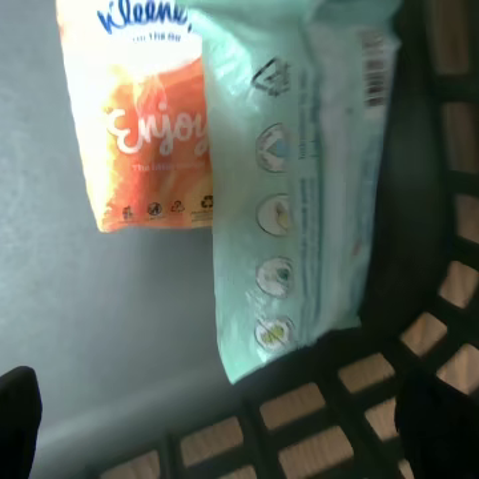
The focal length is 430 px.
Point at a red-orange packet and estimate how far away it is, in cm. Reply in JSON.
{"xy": [131, 44], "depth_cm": 11.8}
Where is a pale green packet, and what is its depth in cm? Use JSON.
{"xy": [300, 53], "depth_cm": 11.6}
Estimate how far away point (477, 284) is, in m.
0.162
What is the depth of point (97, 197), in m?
0.134
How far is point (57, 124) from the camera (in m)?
0.145
